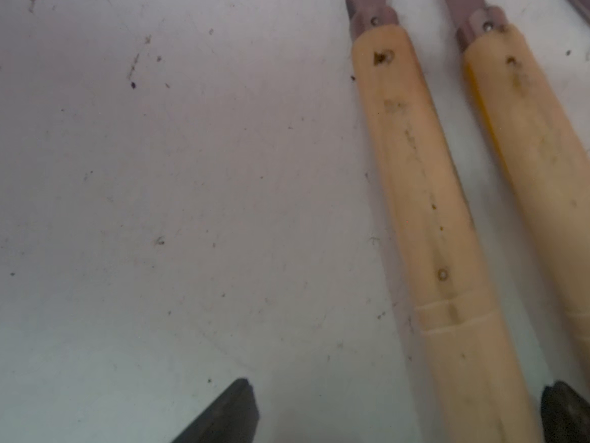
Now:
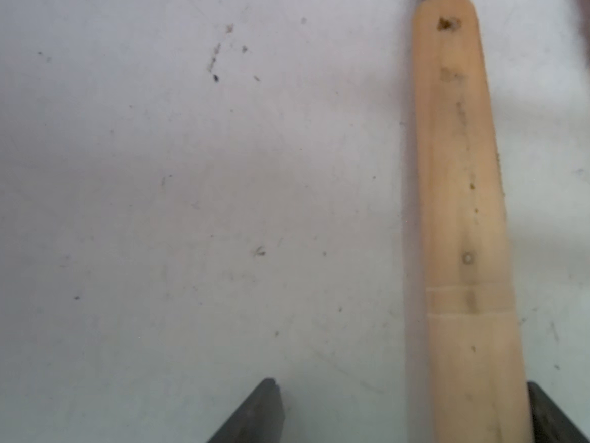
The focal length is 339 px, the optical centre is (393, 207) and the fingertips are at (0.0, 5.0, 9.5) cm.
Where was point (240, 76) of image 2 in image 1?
[154, 84]
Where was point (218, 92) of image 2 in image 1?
[134, 98]
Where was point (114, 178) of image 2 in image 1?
[47, 172]
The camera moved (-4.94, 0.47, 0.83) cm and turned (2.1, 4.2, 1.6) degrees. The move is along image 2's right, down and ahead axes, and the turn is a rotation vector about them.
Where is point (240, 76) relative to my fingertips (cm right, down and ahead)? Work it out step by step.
Match in image 1: (154, 84)
Lens distortion: small
With the camera's turn undone = (154, 84) rotated by (-2.1, -4.2, -1.6) degrees = (115, 99)
Parallax in x = 115 - 240 = -125 px
Pixels from centre = 115 - 393 = -278 px
Depth = (focal length · move right - pixels from centre · move ahead) / parallax = (339 · (-4.94) - (-278) · 0.83) / (-125) = (-1674.66 - (-230.74)) / (-125) = -1443.92 / (-125) = 11.6 cm
Right of the camera ≈ -5.2 cm
Down from the camera ≈ -4.2 cm
Offset = (right, down, depth) - fingertips = (-5.2, -4.2, 11.6) - (0.0, 5.0, 9.5) = (-5.2, -9.2, 2.1) cm
Would closing now pinch that exact spot? no
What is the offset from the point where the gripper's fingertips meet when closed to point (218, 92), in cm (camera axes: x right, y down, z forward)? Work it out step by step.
Match in image 1: (134, 98)
Lens distortion: small
With the camera's turn undone = (134, 98) rotated by (-2.1, -4.2, -1.6) degrees = (92, 113)
Parallax in x = 92 - 218 = -126 px
Pixels from centre = 92 - 393 = -301 px
Depth = (focal length · move right - pixels from centre · move ahead) / parallax = (339 · (-4.94) - (-301) · 0.83) / (-126) = (-1674.66 - (-249.83)) / (-126) = -1424.83 / (-126) = 11.3 cm
Right of the camera ≈ -5.9 cm
Down from the camera ≈ -3.6 cm
Offset = (right, down, depth) - fingertips = (-5.9, -3.6, 11.3) - (0.0, 5.0, 9.5) = (-5.9, -8.6, 1.8) cm
Would closing now pinch that exact spot? no
